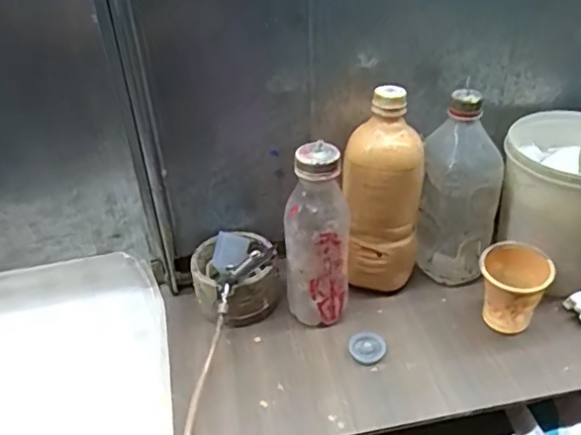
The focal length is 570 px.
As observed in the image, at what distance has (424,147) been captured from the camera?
56.1 centimetres

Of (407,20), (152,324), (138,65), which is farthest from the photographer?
(152,324)

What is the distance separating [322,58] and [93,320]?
0.359 m

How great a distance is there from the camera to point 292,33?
51.5 centimetres

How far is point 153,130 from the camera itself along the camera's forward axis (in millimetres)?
529

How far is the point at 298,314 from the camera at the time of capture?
0.588m

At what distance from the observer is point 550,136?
61.5 centimetres

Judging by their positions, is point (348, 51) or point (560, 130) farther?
point (560, 130)

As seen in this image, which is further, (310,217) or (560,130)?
(560,130)

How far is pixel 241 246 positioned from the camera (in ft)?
1.991

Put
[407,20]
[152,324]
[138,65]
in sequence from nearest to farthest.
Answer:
1. [138,65]
2. [407,20]
3. [152,324]

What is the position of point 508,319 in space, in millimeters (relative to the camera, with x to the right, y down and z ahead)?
(211, 99, 543)

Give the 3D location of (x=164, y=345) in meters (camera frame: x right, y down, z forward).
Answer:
(-0.126, 0.128, 0.570)

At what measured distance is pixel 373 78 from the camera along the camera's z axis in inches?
21.94

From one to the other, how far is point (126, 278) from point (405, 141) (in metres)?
0.332

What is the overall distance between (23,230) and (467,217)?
442 millimetres

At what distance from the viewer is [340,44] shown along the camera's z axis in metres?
0.526

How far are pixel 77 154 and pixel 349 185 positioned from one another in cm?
32.6

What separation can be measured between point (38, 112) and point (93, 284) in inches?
7.53

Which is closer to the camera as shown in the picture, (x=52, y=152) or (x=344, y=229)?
(x=344, y=229)

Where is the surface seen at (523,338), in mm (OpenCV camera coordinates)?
(231, 121, 558)

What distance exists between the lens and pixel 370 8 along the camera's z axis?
0.514m

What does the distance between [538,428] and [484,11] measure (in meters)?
0.400
